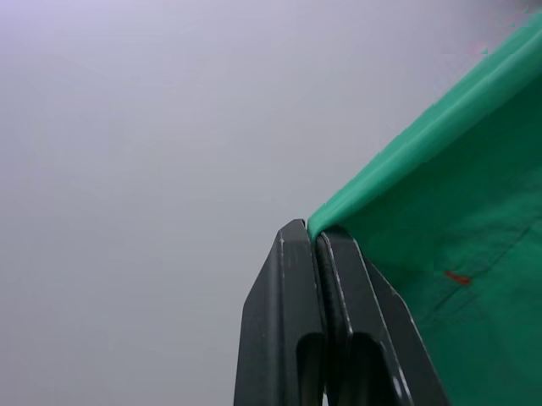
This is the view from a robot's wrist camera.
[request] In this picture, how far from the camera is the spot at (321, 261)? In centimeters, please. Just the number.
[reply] 7.6
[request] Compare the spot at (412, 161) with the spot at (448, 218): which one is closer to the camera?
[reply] spot at (412, 161)
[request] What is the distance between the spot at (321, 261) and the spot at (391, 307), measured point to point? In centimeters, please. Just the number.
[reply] 1.8
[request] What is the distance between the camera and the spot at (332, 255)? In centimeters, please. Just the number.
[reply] 7.4
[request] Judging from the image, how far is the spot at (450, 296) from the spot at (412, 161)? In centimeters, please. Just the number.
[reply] 5.7
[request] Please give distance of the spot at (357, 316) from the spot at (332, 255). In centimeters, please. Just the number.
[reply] 1.6
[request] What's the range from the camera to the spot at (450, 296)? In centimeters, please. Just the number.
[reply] 10.7
